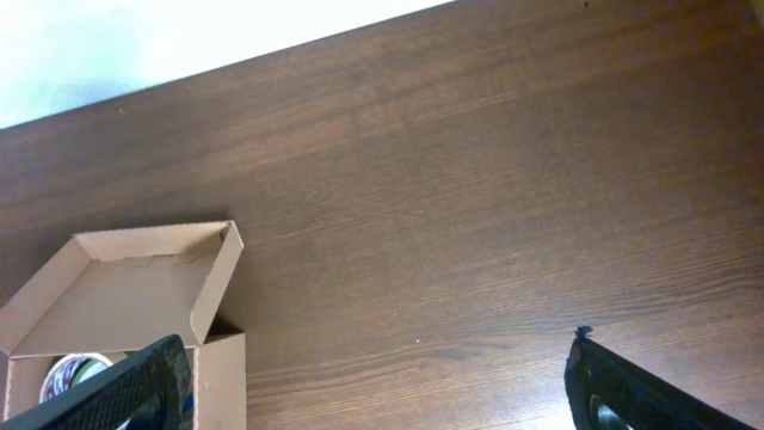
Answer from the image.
How deep is the cardboard at (128, 288) relative to the fingertips, in the gripper's pointing direction?
[1] 98.7 cm [2] 14.5 cm [3] 52.1 cm [4] 27.5 cm
4
left or right to line up w/ the cardboard at (128, 288)?
[1] left [2] right
1
